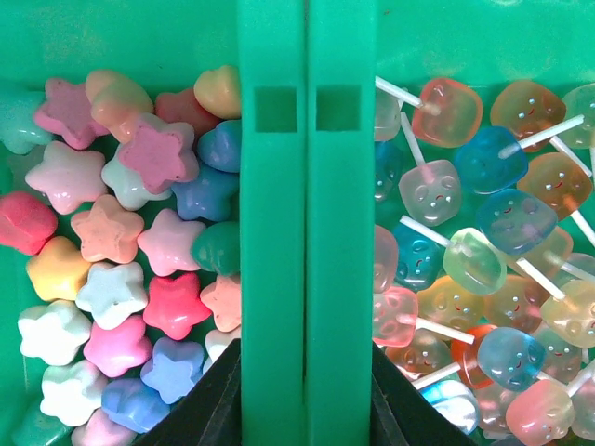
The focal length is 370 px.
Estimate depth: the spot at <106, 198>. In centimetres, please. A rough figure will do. Looks like 13 cm.
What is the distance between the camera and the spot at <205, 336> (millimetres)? Around 136 mm.
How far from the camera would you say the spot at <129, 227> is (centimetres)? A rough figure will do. 13 cm.
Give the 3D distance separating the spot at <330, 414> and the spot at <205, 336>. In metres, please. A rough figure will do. approx 0.08 m
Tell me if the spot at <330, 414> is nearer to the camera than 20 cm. yes
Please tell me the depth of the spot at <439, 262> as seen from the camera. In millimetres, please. Roughly 133 mm.
